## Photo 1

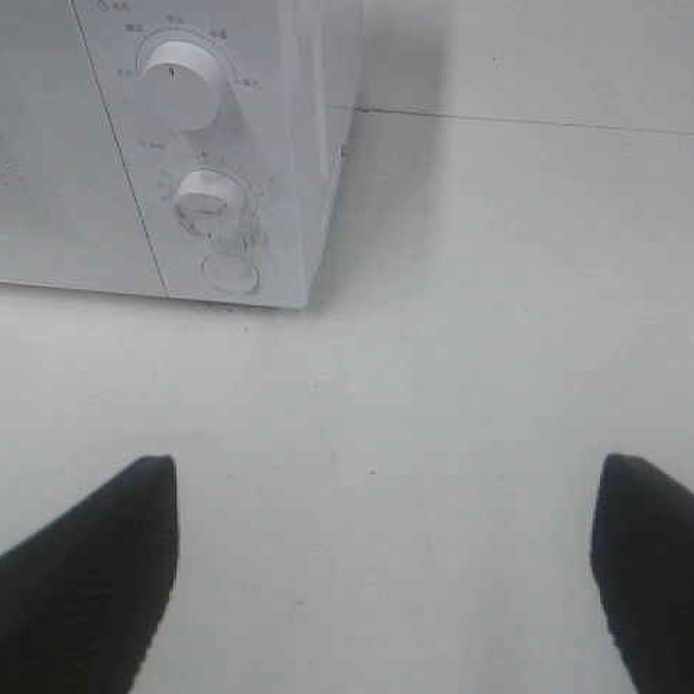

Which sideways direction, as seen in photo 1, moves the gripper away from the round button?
right
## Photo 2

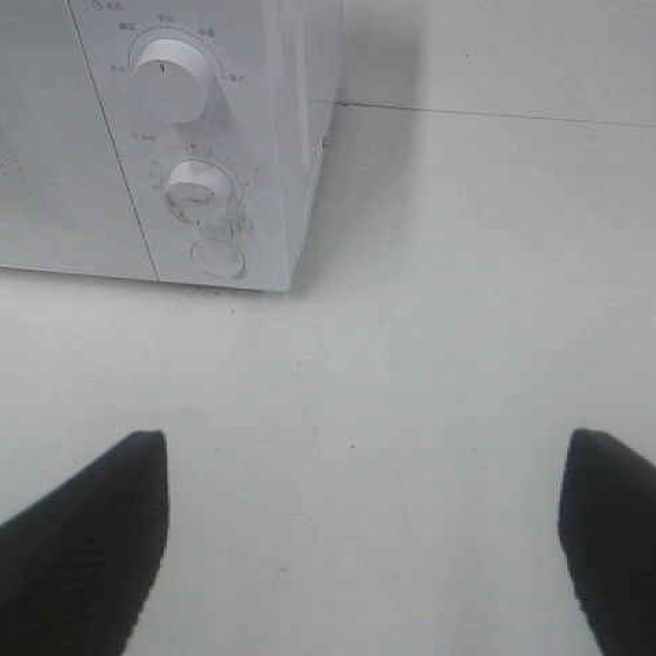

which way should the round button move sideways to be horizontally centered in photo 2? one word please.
right
